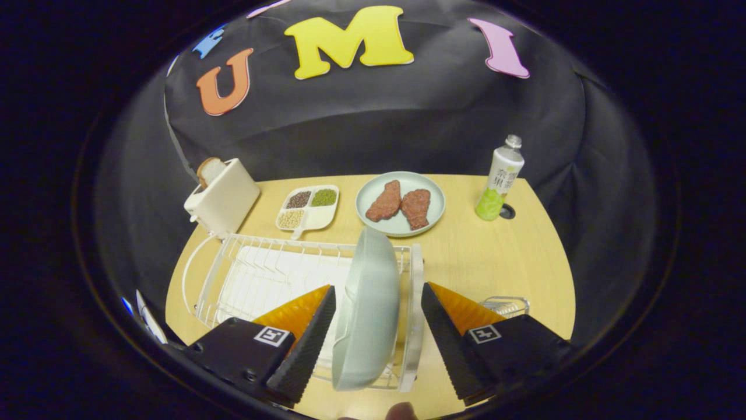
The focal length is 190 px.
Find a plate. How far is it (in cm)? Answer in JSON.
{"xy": [394, 226], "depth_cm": 38.9}
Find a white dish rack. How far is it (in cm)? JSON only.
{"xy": [268, 270], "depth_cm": 31.7}
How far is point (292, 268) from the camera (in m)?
0.319
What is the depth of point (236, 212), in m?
0.416
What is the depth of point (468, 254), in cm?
31.7
